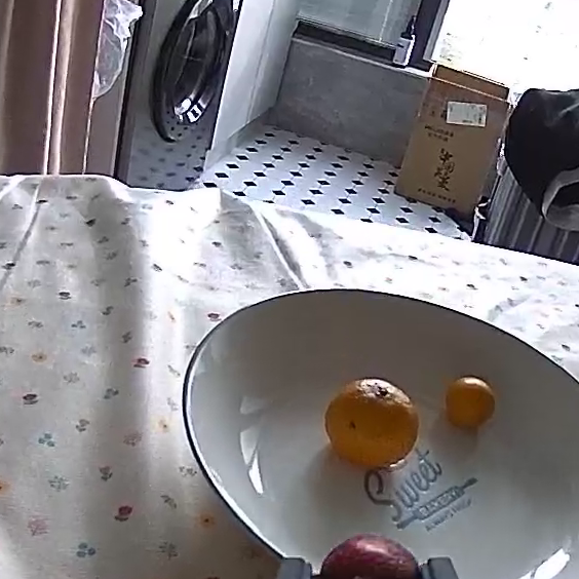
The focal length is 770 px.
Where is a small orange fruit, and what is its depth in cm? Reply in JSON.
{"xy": [371, 420], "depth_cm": 32.9}
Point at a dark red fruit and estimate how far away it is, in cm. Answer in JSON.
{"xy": [371, 578], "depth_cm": 13.6}
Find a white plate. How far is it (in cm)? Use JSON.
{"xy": [536, 504], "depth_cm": 35.3}
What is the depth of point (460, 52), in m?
2.71
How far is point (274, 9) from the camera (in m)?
2.32
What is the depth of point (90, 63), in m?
1.19
